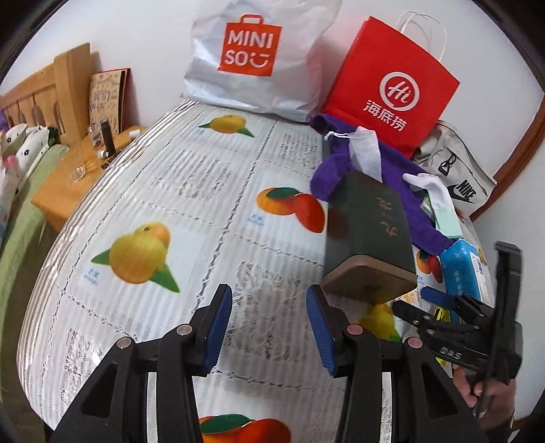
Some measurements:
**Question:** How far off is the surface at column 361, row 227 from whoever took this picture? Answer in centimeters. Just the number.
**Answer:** 16.4

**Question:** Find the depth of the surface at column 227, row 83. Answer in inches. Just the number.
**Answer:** 10.7

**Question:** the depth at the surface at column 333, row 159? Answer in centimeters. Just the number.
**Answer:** 24.8

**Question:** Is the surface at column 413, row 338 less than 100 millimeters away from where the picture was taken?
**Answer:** Yes.

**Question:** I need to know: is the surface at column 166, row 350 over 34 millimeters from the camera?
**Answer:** Yes.

